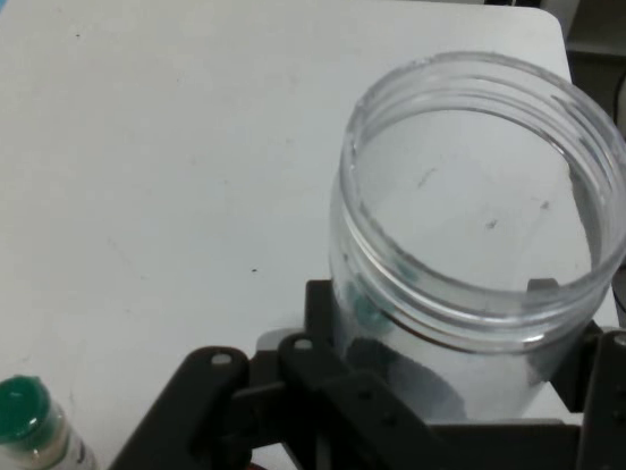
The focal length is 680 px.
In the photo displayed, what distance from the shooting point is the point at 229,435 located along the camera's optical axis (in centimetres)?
13.5

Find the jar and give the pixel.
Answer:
[487, 248]

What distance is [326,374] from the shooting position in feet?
0.431

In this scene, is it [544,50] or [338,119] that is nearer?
[338,119]

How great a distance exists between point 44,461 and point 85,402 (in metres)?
0.089

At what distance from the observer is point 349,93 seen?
66.1 cm

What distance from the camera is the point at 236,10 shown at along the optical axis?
2.432ft

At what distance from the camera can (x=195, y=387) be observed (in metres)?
0.129

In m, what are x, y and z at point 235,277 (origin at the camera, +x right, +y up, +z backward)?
(-0.061, -0.033, -0.536)

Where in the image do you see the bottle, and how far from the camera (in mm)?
[33,438], 368 mm

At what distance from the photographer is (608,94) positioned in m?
1.401

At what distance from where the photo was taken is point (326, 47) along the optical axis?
0.704 metres

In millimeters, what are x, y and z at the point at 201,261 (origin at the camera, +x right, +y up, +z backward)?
(-89, -21, -545)

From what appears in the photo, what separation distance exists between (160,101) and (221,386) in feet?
1.851

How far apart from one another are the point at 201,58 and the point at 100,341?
322 millimetres

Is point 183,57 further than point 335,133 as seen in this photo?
Yes

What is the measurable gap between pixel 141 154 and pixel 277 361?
1.648 feet

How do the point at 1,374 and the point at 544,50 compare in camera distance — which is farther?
the point at 544,50

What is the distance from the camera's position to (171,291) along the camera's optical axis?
0.529 m
